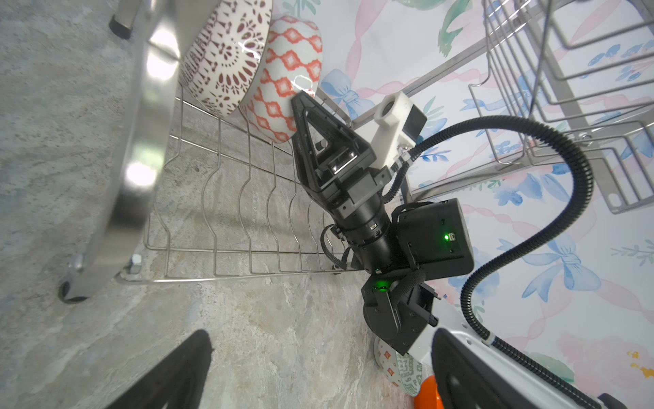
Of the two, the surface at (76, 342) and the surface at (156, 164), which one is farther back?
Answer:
the surface at (76, 342)
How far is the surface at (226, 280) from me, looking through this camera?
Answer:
23.9 cm
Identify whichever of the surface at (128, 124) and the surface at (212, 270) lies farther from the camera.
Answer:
the surface at (212, 270)
